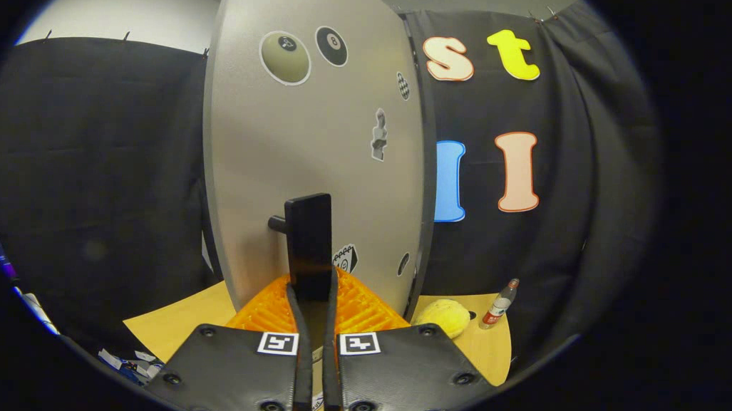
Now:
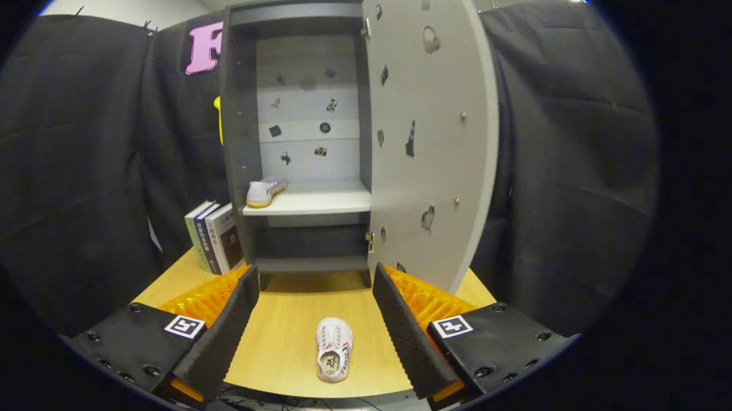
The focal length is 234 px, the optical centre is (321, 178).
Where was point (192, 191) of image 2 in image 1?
hidden
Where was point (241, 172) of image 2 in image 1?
hidden
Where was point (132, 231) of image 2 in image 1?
[185, 248]
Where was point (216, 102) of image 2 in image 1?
hidden
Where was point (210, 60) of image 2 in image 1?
hidden
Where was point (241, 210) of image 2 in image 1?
hidden
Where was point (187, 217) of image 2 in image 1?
hidden
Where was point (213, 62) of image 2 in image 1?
hidden
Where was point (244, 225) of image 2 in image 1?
hidden
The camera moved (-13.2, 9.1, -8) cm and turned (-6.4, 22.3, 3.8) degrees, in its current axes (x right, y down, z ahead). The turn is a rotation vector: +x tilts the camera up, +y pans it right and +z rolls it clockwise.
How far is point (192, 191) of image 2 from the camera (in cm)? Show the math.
Same point in image 1: hidden, so can't triangulate
Depth by eye ≈ 94.0 cm
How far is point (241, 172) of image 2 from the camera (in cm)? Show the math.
Same point in image 1: hidden, so can't triangulate
Depth by eye ≈ 56.9 cm
